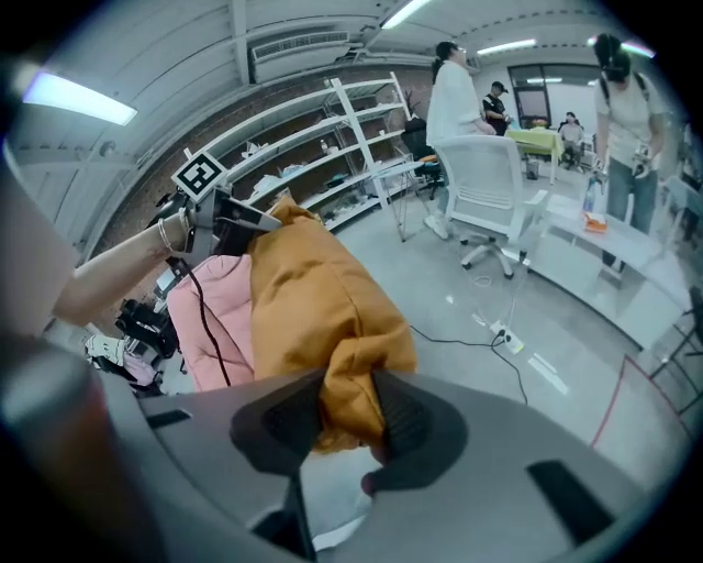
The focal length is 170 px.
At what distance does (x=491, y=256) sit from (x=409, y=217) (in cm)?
117.1

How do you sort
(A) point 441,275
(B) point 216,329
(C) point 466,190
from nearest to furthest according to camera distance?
(B) point 216,329 → (C) point 466,190 → (A) point 441,275

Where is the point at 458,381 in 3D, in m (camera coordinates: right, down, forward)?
(0.499, 0.461, 0.656)

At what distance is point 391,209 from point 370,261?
4.044 ft

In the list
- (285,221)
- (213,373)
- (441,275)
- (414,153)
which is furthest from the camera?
(414,153)

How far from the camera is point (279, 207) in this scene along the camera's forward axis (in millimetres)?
258

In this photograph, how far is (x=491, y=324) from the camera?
75.6 centimetres

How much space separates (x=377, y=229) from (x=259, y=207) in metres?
1.836

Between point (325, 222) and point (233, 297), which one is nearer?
point (233, 297)

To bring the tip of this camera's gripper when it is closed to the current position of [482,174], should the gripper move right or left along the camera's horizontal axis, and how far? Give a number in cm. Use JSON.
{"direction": "right", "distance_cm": 63.7}

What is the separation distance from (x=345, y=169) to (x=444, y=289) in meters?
2.582

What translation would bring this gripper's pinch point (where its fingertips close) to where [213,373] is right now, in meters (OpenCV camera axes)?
(-0.471, 0.247, 0.317)

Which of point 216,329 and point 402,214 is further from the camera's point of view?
point 402,214

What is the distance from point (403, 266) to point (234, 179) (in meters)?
2.544

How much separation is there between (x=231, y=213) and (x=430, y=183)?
302.8 centimetres

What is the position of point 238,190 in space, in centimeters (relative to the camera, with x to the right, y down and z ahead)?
(-172.4, -140.4, 199.1)

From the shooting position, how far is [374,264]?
1562 millimetres

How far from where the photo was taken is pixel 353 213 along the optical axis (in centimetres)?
237.6

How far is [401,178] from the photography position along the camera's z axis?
8.285 ft

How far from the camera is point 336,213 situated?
2507 millimetres

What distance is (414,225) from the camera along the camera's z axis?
1763 mm

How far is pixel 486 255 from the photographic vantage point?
1083 mm

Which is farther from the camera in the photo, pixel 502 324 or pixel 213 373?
pixel 502 324

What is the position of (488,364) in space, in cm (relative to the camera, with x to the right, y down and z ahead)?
(65.3, 38.9, 63.7)

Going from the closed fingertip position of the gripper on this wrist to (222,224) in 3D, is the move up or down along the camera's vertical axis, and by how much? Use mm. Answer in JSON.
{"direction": "up", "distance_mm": 150}

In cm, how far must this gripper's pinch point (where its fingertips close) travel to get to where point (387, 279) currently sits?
127.4

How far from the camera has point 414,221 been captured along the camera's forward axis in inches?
72.22
